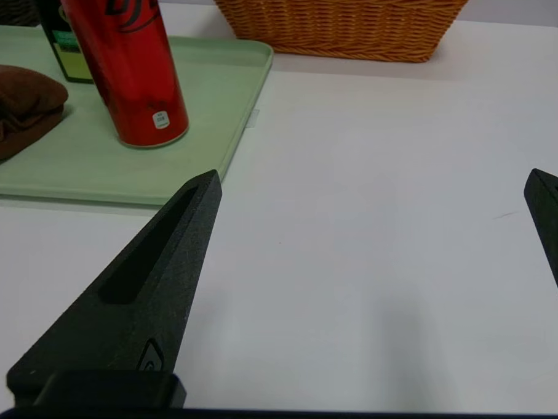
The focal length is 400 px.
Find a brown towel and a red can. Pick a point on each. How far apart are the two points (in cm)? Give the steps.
Brown towel: at (2, 100), depth ≈ 28.2 cm
Red can: at (111, 5), depth ≈ 23.9 cm
Offset in the image plane ≈ 11.3 cm
Depth offset = 28.2 − 23.9 = 4.3 cm
Distance = √(offset in the image plane² + depth offset²) = √(11.3² + 4.3²) = 12.1 cm
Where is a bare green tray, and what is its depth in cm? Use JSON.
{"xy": [78, 165], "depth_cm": 29.2}
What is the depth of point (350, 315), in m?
0.212
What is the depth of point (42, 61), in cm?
40.8
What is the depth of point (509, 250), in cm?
25.2
